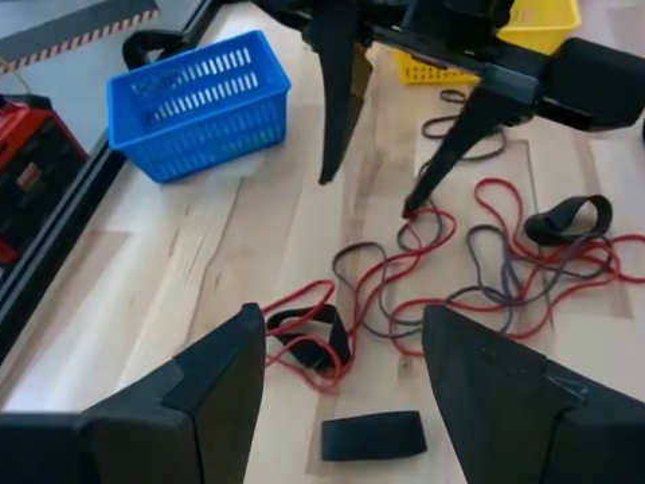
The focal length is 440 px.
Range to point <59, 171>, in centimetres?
about 152cm
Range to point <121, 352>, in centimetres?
about 29cm
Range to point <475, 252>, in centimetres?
about 30cm
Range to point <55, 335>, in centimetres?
about 30cm
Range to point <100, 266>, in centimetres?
about 34cm
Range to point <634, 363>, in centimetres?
about 24cm
